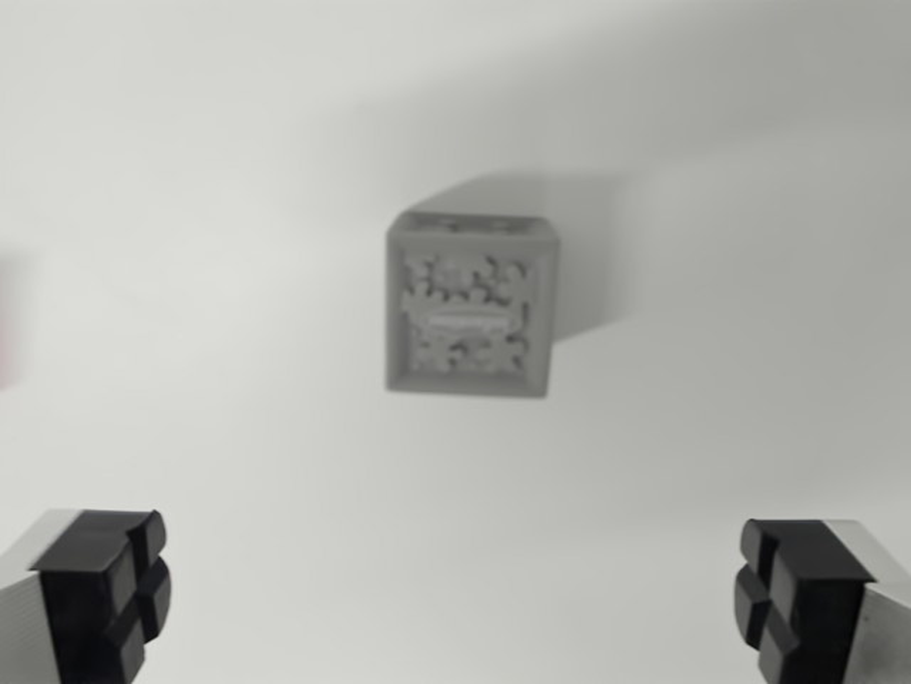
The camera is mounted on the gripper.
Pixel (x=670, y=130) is 0.0 centimetres above the table.
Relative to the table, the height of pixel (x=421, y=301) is 4.9 centimetres.
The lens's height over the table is 27.6 centimetres.
